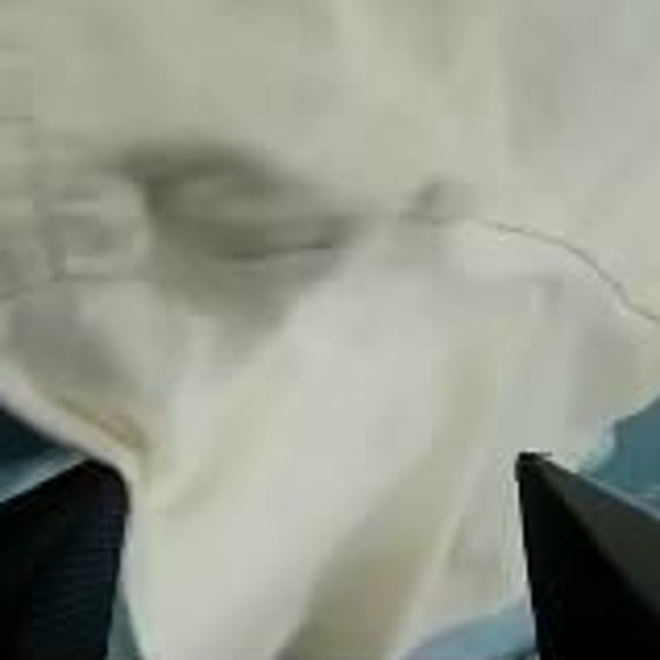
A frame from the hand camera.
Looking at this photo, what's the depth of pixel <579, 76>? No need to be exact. 21 centimetres.
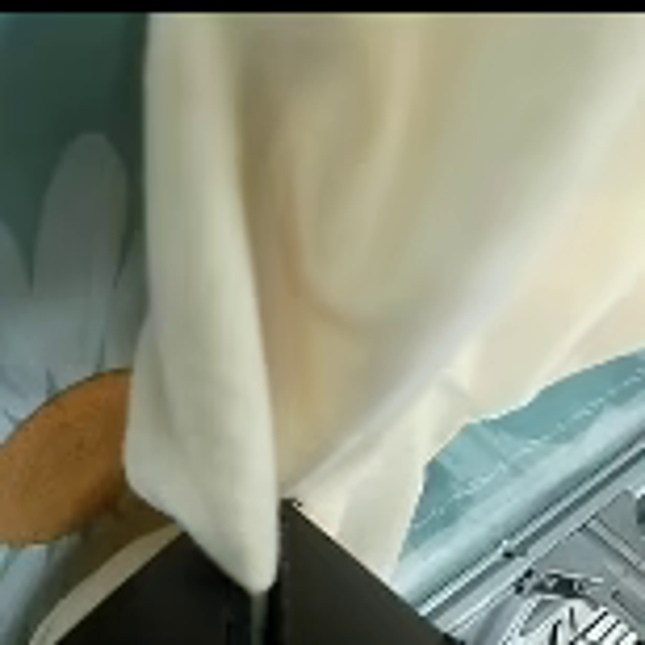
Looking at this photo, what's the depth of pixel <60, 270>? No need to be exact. 14 centimetres.
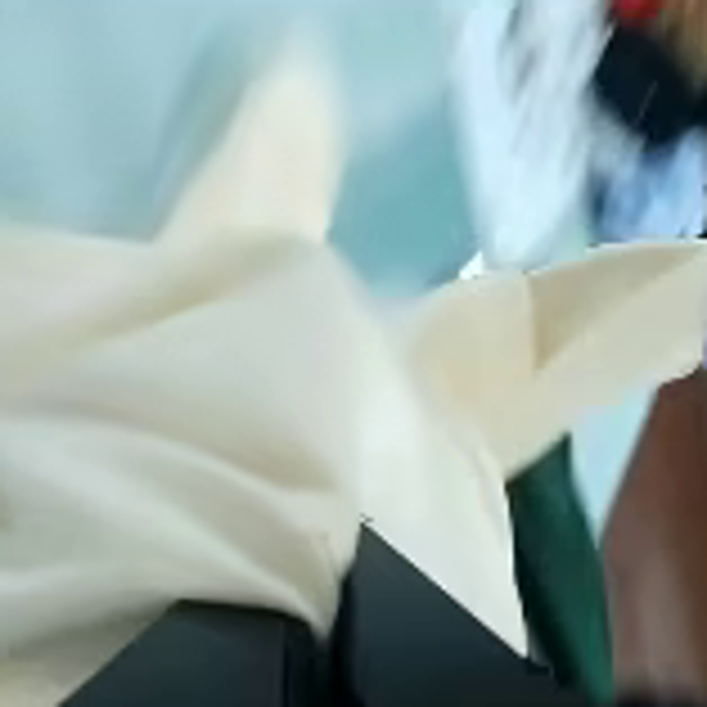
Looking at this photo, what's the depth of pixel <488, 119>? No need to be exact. 68 centimetres.
